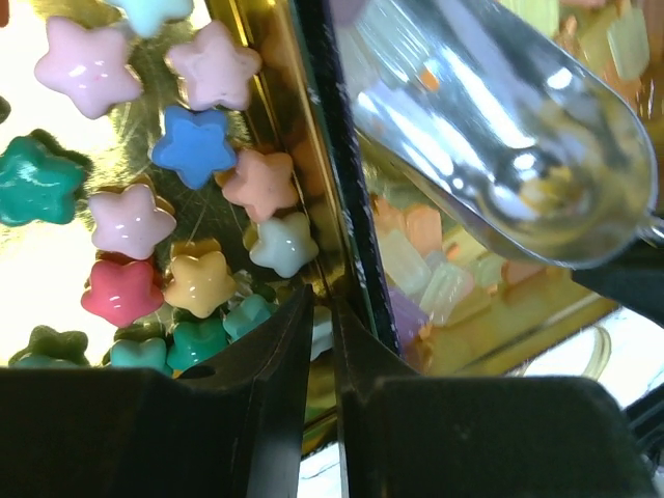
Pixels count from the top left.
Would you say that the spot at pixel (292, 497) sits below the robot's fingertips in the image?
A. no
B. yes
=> B
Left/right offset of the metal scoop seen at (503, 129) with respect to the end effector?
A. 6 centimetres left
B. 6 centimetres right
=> B
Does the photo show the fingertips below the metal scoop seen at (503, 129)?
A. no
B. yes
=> B
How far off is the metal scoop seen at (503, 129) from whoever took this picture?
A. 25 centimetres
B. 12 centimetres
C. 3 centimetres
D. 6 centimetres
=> B
